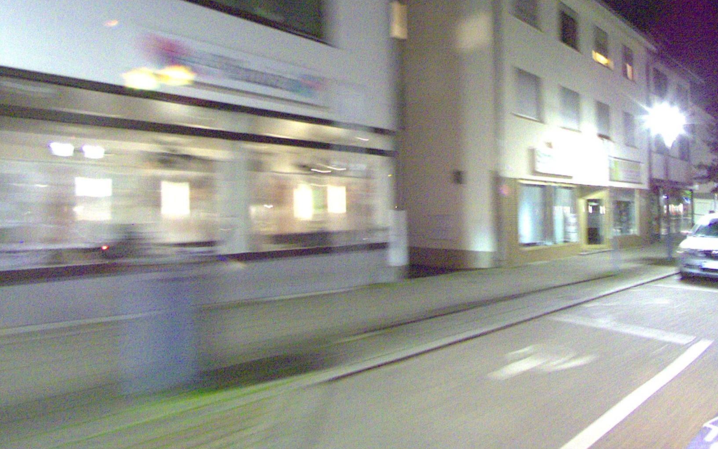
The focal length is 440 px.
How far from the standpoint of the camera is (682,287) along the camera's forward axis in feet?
27.6

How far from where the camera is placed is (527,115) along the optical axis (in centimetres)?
1285

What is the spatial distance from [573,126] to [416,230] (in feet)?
22.0

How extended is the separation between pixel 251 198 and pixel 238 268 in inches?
43.8

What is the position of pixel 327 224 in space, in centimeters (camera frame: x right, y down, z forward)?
(-60, 0, 849)

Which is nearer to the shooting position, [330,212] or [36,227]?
[36,227]

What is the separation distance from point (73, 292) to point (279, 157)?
676cm

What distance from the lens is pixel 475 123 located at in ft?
39.6

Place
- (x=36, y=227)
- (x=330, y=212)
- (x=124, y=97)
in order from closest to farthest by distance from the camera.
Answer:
(x=36, y=227)
(x=124, y=97)
(x=330, y=212)

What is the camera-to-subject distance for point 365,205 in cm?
956

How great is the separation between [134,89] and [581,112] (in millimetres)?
14679

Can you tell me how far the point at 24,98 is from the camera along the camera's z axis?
627cm

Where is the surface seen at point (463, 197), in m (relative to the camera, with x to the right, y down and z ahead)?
(3.01, -0.74, 12.51)

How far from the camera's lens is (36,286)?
542 cm

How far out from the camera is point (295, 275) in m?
7.78

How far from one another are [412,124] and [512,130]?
10.3 ft

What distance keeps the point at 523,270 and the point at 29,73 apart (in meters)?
10.1

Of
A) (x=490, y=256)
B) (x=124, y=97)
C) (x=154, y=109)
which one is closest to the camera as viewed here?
(x=124, y=97)

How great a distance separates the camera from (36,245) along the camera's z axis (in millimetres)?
5609

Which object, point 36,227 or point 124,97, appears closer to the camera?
point 36,227

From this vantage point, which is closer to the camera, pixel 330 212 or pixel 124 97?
pixel 124 97

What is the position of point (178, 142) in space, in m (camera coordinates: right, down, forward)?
(-4.19, -1.85, 10.21)

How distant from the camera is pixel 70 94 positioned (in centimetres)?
603
